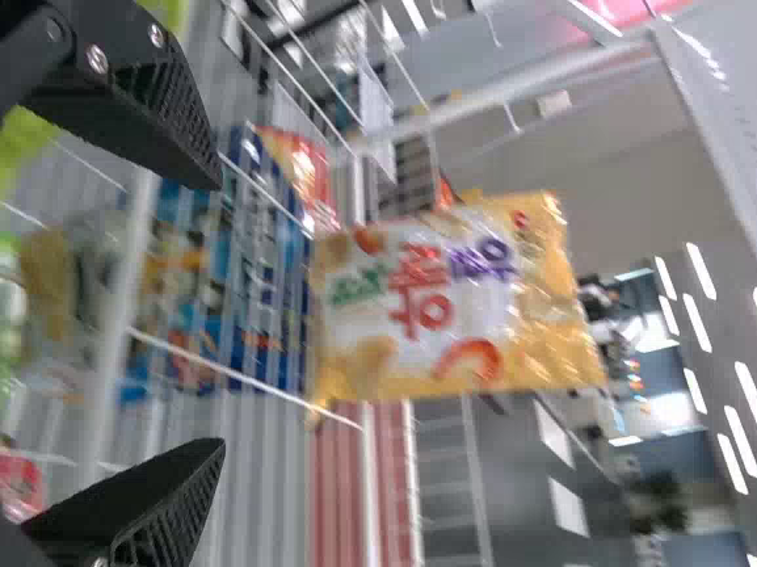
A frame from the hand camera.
Question: Please work out how wide the snack bag located at x=450, y=302 is. Report lengths in cm.
Answer: about 20.3 centimeters

Question: How far from the camera would you say the snack bag located at x=450, y=302 is? Report lengths in cm.
Answer: about 39.4 centimeters

